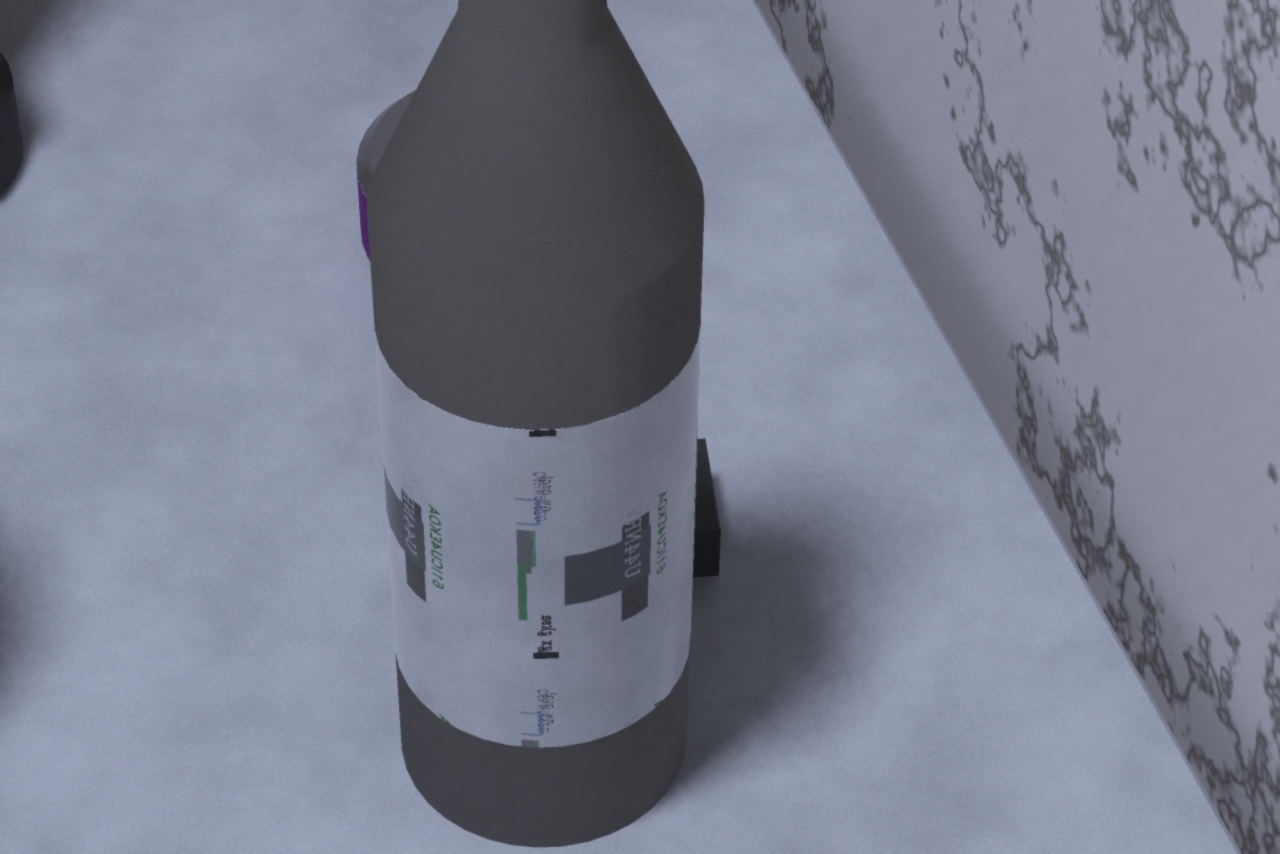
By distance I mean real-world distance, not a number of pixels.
point-to-point distance the point at (822, 701)–the point at (133, 18): 37.3 cm.
the point at (656, 455) z distance from camera: 72.6 cm.
the point at (822, 701) compared to the point at (133, 18), nearer: The point at (822, 701).
camera depth of the point at (509, 749): 78.1 cm.
the point at (439, 752) depth (from camera): 79.7 cm.
